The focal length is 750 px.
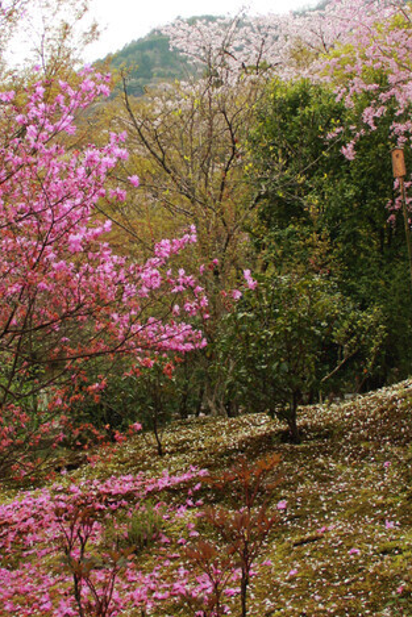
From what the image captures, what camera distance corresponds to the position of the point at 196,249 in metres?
10.2

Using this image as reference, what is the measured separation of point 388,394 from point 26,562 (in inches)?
165

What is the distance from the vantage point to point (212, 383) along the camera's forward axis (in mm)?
11282

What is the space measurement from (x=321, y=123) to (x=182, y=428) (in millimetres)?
5812

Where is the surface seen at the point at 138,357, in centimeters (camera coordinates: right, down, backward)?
(-52, 35, -592)

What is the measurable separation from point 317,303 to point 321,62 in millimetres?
8214

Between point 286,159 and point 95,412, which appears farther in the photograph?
point 286,159

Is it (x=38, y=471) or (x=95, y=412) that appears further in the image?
(x=95, y=412)

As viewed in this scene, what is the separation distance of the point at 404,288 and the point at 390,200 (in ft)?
4.80

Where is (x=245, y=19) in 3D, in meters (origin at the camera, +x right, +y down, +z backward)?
(0.84, -6.01, -14.97)

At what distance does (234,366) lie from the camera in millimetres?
7061

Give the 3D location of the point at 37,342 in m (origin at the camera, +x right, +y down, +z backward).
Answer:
(-1.27, 0.24, -5.74)

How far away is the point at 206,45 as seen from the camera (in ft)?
40.7

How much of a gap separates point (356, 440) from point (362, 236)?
6.55 meters

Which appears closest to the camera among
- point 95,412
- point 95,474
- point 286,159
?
point 95,474

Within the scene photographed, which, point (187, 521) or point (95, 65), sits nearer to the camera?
point (187, 521)

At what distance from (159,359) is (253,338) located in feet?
3.82

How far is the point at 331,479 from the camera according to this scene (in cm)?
581

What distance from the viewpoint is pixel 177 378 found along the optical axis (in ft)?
38.4

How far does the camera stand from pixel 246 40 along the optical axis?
14711 millimetres

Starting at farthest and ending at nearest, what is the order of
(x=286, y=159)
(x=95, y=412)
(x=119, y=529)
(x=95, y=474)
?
1. (x=286, y=159)
2. (x=95, y=412)
3. (x=95, y=474)
4. (x=119, y=529)

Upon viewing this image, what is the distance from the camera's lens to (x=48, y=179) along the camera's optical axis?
5235mm

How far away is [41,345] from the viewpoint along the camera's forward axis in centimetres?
578
